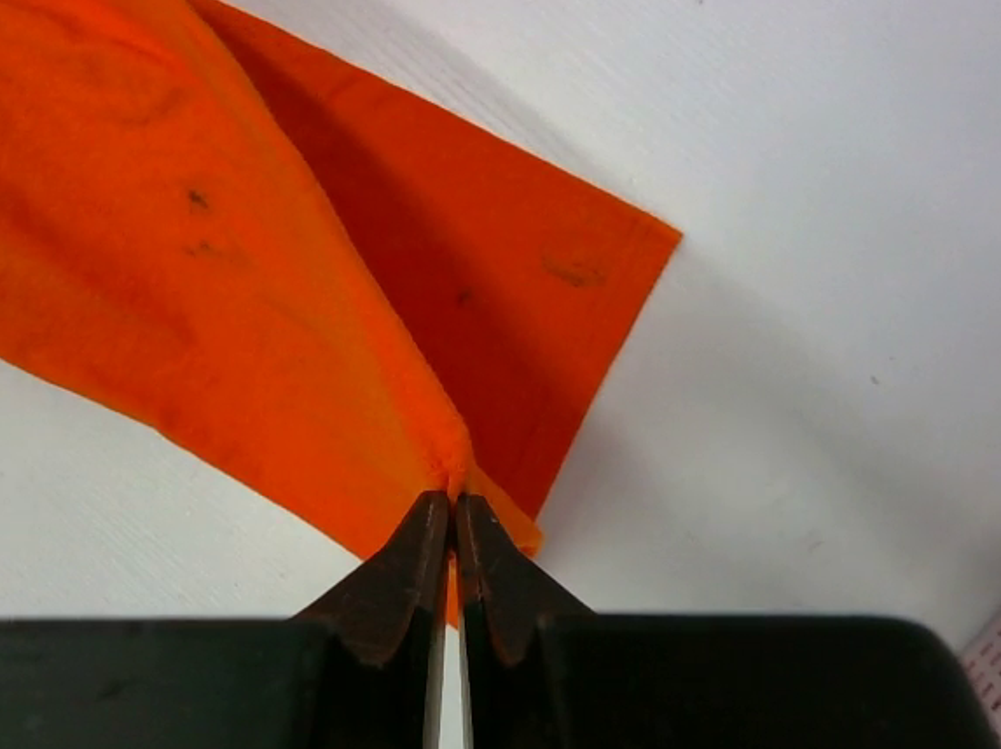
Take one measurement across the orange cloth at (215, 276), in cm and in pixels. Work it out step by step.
Actual size ≈ 20.6 cm
Edges: (143, 422), (327, 55)
Apparent size = sqrt((327 - 143)^2 + (422 - 55)^2) = 411 px
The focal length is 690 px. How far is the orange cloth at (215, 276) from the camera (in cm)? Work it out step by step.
Distance = focal length * actual size / apparent size = 690 * 20.6 / 411 = 34.6 cm
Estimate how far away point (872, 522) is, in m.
0.299
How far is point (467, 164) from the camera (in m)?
0.314
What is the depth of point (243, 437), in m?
0.352
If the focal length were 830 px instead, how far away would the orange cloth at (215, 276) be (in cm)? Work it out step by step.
Distance = focal length * actual size / apparent size = 830 * 20.6 / 411 = 41.6 cm
